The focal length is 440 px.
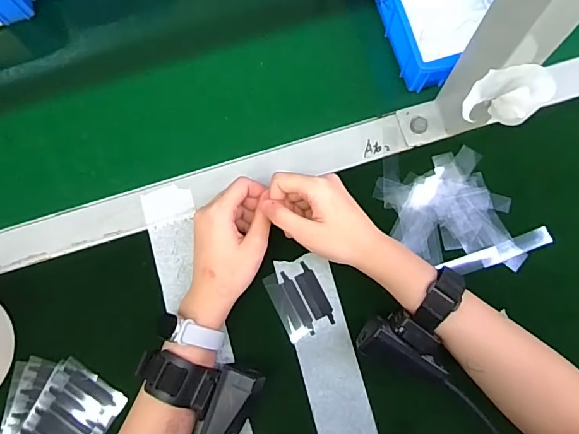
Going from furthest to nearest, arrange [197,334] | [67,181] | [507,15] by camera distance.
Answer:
[67,181], [197,334], [507,15]

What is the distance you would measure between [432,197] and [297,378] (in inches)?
8.42

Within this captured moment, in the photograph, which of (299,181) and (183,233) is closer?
(299,181)

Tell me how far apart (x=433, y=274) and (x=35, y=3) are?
1.687 ft

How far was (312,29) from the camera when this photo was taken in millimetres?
463

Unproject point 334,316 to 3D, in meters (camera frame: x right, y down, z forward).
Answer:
(0.042, 0.093, 0.410)

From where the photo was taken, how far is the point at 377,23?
457mm

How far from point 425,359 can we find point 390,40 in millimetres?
312

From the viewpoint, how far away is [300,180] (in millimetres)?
375

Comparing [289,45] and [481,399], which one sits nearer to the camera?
[481,399]

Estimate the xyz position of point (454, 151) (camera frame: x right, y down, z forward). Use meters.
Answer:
(0.164, -0.065, 0.437)

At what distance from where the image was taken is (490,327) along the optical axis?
0.36 m

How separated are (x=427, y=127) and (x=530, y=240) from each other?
0.477 feet

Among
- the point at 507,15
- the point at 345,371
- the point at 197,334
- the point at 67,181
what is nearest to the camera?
the point at 507,15

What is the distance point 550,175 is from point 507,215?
6.2cm

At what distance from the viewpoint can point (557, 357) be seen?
355mm

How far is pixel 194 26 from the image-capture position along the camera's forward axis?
470mm

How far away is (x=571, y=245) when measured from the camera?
0.42m

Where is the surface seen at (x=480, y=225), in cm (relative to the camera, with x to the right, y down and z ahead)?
(18.3, 0.8, 42.0)

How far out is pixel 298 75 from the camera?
466 mm

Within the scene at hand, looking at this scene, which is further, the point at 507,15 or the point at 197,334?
the point at 197,334

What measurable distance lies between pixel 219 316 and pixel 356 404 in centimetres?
14.7

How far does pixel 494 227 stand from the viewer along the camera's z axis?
419 millimetres
